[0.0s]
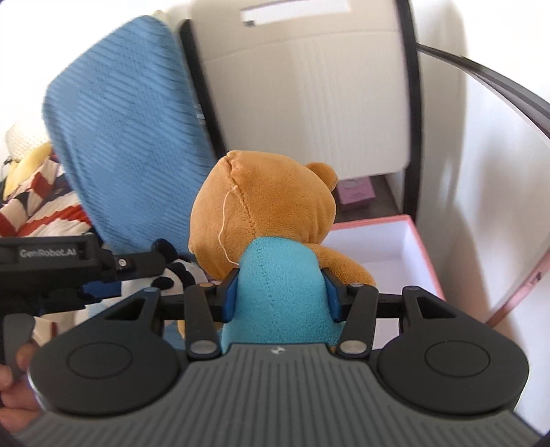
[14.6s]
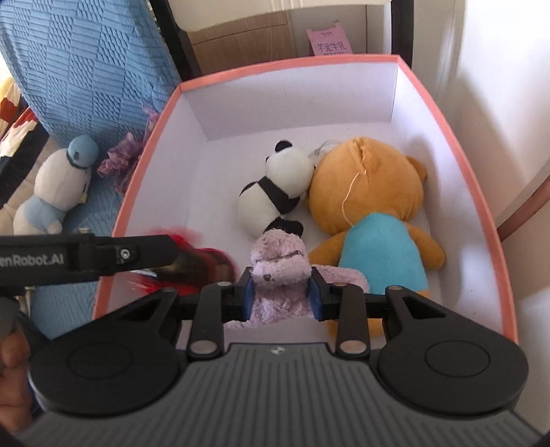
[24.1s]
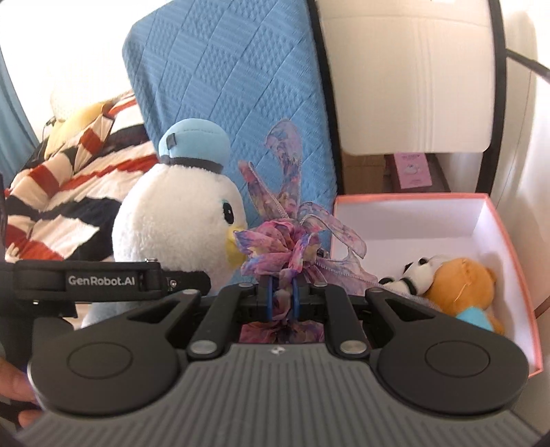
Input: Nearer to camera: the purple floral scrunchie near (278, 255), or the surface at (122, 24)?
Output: the purple floral scrunchie near (278, 255)
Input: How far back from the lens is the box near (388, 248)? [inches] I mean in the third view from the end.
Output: 17.5 inches
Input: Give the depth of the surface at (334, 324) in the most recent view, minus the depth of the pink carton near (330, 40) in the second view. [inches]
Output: -30.0 inches
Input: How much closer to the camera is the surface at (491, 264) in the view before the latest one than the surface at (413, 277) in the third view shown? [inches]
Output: 8.5 inches
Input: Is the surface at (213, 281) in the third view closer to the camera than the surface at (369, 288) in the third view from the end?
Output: no
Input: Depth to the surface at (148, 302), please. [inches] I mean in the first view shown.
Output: 2.9 inches
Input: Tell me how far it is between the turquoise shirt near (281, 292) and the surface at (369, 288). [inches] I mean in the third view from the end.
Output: 1.5 inches
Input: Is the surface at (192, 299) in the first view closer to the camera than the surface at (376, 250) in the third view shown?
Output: yes
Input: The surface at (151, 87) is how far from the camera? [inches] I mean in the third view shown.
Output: 15.6 inches
